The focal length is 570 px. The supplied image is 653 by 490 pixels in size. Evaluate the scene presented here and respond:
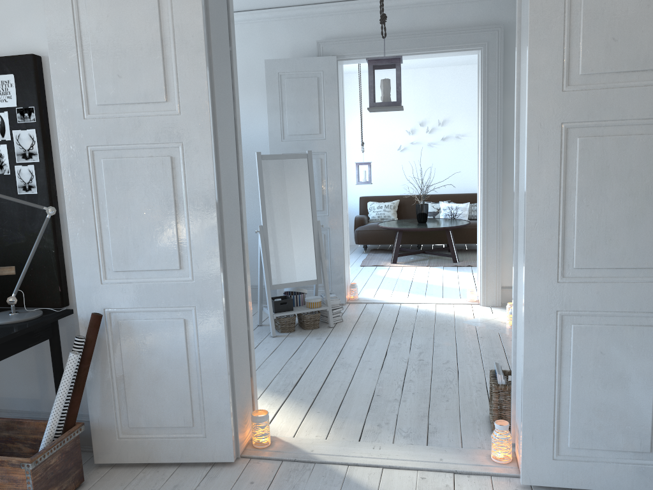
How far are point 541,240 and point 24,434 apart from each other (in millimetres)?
2392

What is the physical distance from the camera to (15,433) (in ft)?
8.43

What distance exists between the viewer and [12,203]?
2.66 metres

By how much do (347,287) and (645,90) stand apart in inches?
154

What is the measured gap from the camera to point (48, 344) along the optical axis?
2820 mm

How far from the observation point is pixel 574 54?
2.06 metres

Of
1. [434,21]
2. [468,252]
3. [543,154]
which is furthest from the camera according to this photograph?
[468,252]

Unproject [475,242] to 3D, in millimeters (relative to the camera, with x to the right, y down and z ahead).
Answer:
(2162, -192, 8210)

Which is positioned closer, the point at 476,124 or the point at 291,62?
the point at 291,62

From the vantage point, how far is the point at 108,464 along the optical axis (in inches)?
106

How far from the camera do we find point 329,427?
2.99 m

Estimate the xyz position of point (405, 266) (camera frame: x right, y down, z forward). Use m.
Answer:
(1.05, 0.14, 7.46)

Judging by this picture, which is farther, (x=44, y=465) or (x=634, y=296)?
(x=44, y=465)

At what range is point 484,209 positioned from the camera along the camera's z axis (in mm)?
5169

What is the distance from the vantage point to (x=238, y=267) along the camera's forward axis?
2.70 m

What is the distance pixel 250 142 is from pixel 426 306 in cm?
234

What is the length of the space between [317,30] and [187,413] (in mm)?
3914

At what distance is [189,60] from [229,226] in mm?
732

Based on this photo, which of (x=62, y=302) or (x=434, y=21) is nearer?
(x=62, y=302)

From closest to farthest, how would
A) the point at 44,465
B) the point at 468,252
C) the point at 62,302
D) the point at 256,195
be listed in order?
the point at 44,465, the point at 62,302, the point at 256,195, the point at 468,252

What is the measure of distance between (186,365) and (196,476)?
19.8 inches

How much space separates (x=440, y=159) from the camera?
9071 millimetres

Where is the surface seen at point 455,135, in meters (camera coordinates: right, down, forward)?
(2.04, -1.89, 8.94)
